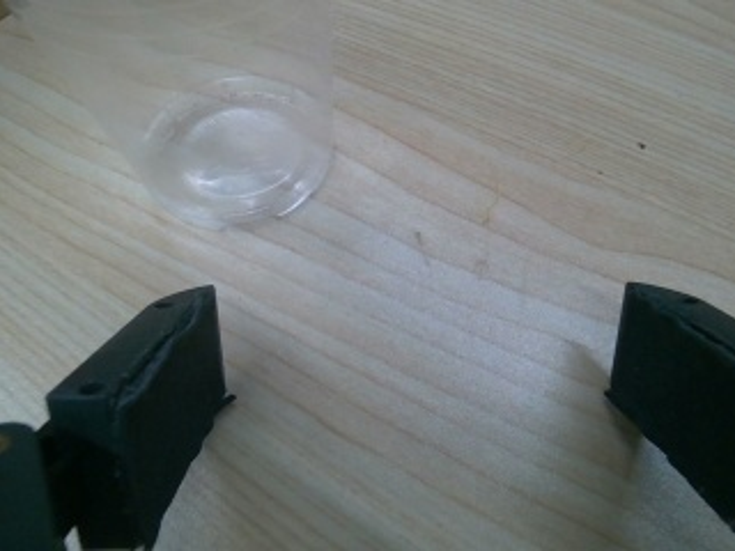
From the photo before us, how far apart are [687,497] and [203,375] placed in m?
0.090

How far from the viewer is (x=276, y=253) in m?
0.118

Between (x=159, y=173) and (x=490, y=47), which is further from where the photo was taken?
(x=490, y=47)

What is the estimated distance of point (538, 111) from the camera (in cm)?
13.9

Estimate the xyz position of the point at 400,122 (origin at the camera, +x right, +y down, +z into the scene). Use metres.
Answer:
(0.009, -0.042, 0.138)

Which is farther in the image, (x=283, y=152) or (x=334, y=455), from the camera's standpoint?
(x=283, y=152)

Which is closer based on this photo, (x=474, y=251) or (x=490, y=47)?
(x=474, y=251)

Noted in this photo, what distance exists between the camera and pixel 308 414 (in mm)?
99

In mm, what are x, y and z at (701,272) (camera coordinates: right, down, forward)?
(77, -1, 114)

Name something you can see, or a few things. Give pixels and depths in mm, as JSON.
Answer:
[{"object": "cup", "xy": [233, 161], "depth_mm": 115}]

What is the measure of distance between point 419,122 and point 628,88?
6.3 centimetres

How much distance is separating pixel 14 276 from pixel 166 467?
7.8cm

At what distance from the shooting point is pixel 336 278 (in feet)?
0.374

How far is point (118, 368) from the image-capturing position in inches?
2.43

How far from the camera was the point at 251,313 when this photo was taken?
0.110 m

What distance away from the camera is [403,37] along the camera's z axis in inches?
6.12

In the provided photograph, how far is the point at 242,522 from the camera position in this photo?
9.0cm

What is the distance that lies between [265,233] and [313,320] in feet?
0.086
